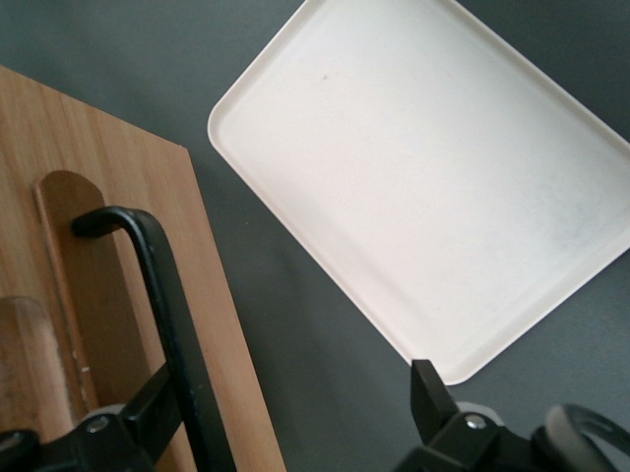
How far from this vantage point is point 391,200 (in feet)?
1.244

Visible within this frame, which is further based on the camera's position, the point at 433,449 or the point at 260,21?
the point at 260,21

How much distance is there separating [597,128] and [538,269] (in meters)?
0.134

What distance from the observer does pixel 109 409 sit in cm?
10.8

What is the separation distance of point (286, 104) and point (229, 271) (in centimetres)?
19.5

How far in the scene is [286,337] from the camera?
0.411m

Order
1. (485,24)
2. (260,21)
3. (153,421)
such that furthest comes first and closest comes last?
(260,21) → (485,24) → (153,421)

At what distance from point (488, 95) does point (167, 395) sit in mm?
363

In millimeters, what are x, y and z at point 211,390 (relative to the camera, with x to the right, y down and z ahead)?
(-37, 53, 130)

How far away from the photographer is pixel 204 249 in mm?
284

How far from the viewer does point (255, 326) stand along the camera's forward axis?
0.421m

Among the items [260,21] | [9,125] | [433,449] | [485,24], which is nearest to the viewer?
[433,449]

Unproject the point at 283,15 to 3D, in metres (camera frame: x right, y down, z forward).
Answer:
(-0.039, -0.242, 0.412)

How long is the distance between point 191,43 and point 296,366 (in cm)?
39.0

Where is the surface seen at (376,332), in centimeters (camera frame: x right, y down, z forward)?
(5.8, 9.8, 38.5)

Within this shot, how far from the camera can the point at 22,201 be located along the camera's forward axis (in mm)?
148

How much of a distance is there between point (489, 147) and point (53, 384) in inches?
14.35

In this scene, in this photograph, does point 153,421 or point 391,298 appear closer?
point 153,421

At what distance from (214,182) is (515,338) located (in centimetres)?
35.0

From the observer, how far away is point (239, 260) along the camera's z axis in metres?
0.426

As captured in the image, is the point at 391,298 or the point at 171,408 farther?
the point at 391,298

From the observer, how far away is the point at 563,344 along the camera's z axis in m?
0.340

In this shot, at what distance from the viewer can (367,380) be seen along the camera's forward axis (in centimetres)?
38.7
